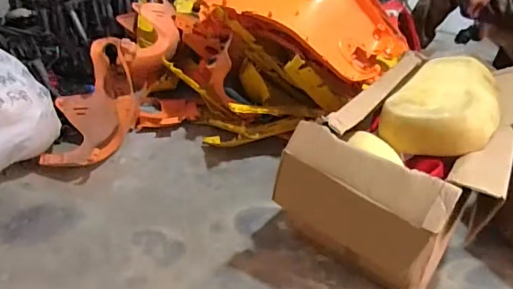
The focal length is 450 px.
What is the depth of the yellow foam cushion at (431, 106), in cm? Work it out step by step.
Endpoints: (379, 114), (500, 114)
Real size ≈ 31.3 cm
Size in the image = 500 − 379 = 121 px
Depth = focal length × real size / size in the image = 450 × 31.3 / 121 = 116.4 cm
